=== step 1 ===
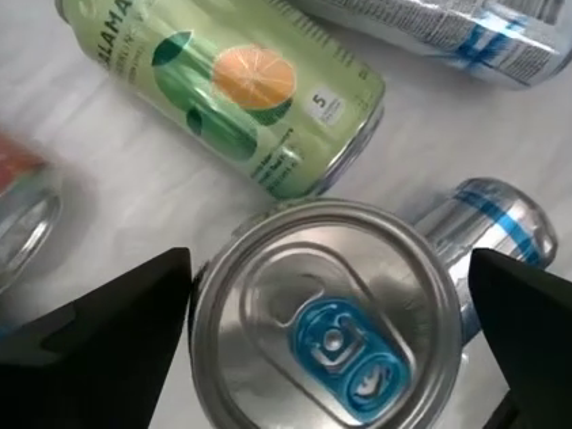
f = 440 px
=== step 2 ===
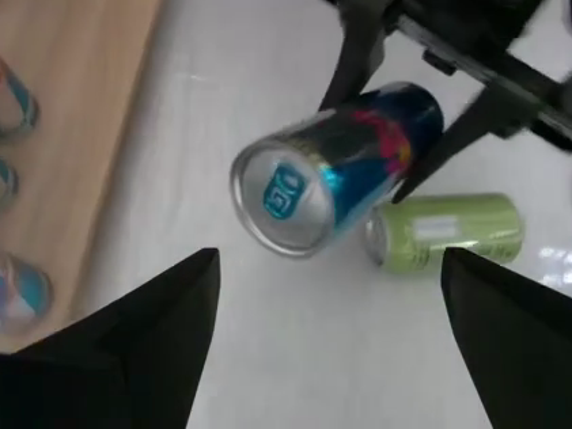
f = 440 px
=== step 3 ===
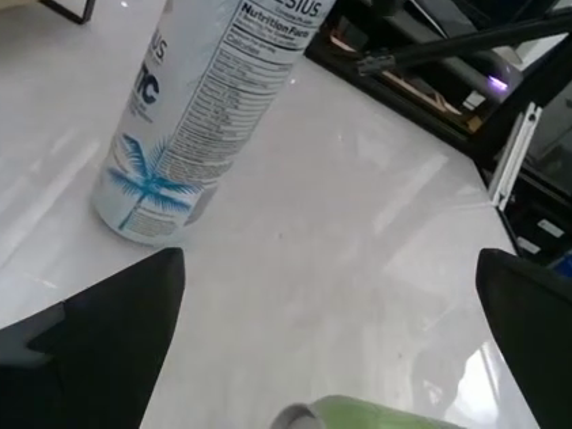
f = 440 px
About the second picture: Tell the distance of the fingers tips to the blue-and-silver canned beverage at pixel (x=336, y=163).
8.5 cm, roughly.
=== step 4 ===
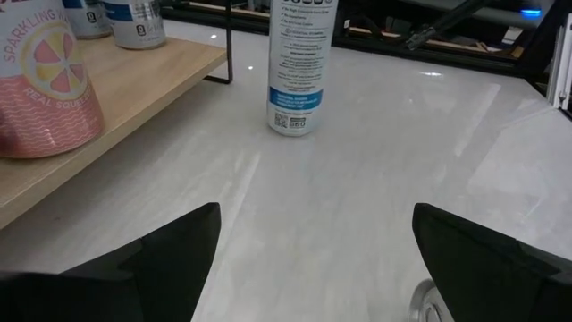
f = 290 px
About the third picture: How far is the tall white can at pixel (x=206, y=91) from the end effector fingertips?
Roughly 8.8 cm.
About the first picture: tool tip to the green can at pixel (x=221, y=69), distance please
roughly 8.2 cm
